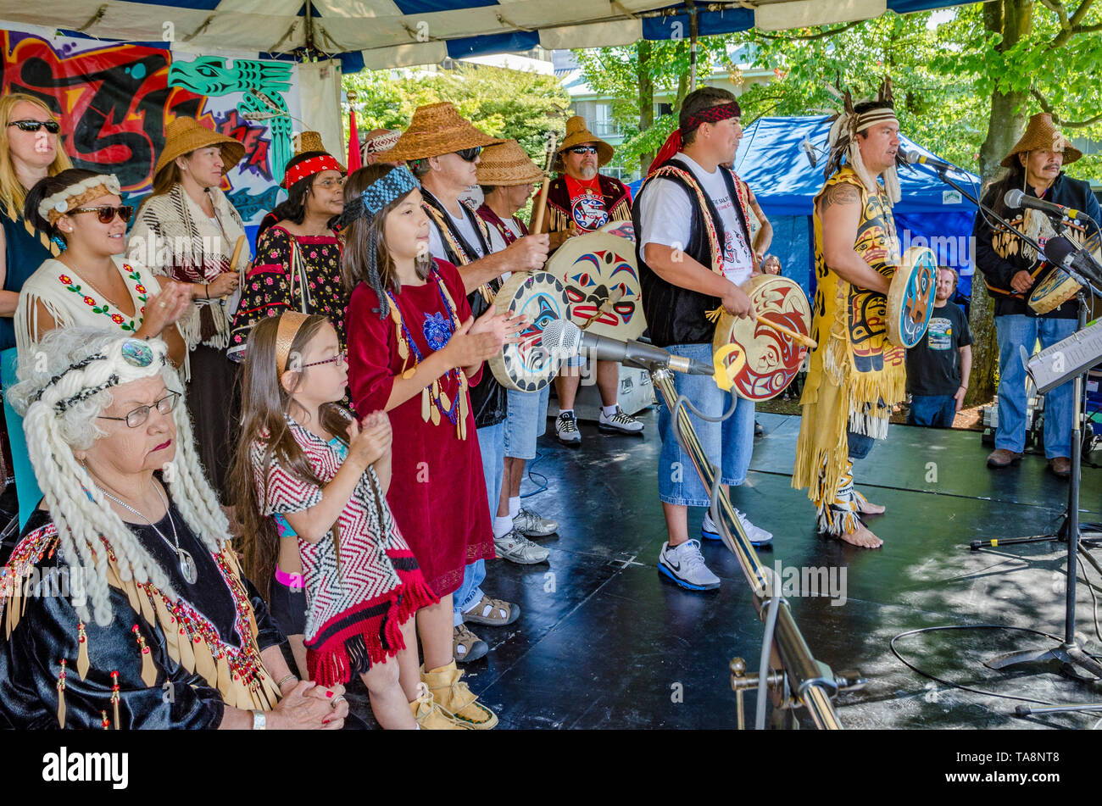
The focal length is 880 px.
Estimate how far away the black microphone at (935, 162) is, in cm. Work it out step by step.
Edges: (898, 152), (969, 171)
Physical size across the view ≈ 30.9 cm
Apparent size = sqrt((969 - 898)^2 + (171 - 152)^2) = 73 px
Distance = focal length * physical size / apparent size = 880 * 30.9 / 73 = 372.5 cm
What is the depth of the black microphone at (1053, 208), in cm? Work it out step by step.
Edges: (1003, 197), (1092, 218)
Physical size across the view ≈ 33.3 cm
Apparent size = sqrt((1092 - 1003)^2 + (218 - 197)^2) = 91 px
Distance = focal length * physical size / apparent size = 880 * 33.3 / 91 = 322.0 cm
